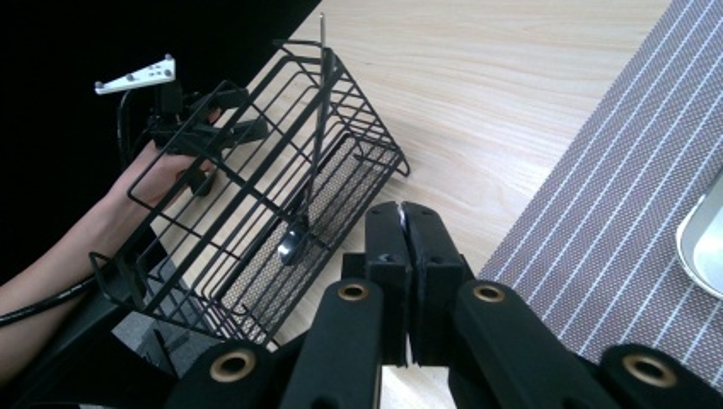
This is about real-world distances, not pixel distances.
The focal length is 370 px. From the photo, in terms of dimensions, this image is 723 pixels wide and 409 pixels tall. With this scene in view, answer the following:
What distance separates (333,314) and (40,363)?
50.8cm

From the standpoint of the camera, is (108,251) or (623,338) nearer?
(623,338)

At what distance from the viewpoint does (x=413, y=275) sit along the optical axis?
0.083m

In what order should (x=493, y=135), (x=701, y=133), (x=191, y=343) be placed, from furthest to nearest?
(x=191, y=343) > (x=493, y=135) > (x=701, y=133)

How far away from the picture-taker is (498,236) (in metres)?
0.271

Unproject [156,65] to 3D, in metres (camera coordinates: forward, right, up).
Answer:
(0.404, -0.225, 0.152)

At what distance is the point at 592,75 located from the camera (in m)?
0.300

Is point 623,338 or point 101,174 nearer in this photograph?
point 623,338

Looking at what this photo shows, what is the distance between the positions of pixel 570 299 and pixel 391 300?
0.197 meters

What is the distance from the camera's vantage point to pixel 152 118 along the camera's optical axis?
418 millimetres

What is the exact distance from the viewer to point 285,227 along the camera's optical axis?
1.288 ft

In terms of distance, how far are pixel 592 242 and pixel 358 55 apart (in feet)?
1.210

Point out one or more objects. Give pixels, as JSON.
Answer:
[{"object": "black wire basket", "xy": [256, 222]}]

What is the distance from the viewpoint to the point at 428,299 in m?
0.076

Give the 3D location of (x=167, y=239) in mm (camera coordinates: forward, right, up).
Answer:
(489, -256, -47)

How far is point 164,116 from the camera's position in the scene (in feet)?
1.358

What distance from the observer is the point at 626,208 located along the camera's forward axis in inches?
9.36

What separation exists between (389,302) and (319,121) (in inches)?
8.04
